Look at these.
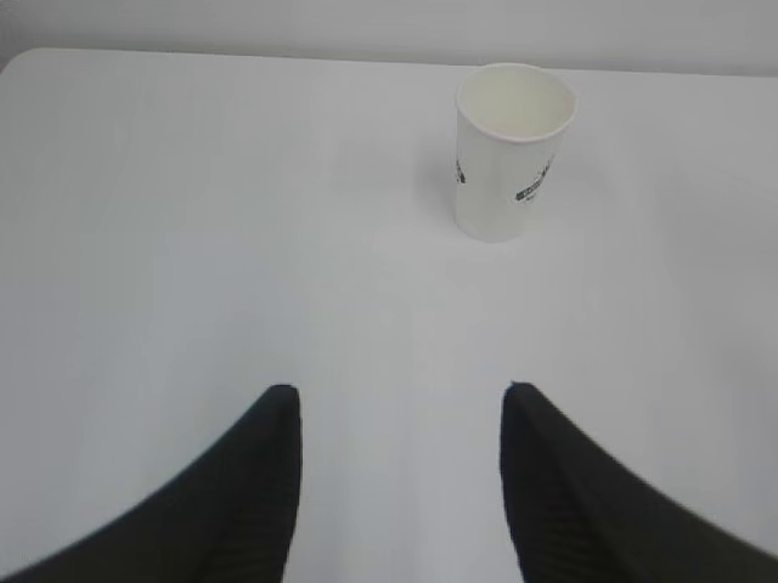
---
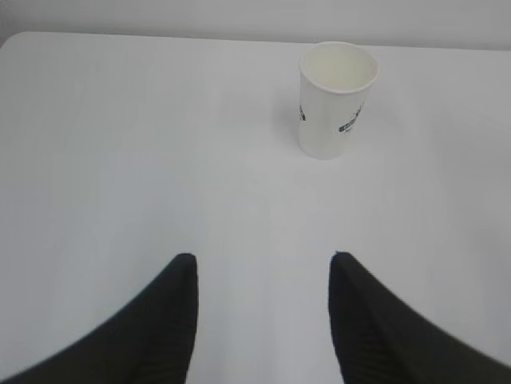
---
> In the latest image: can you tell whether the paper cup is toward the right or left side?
right
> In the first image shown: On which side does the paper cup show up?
right
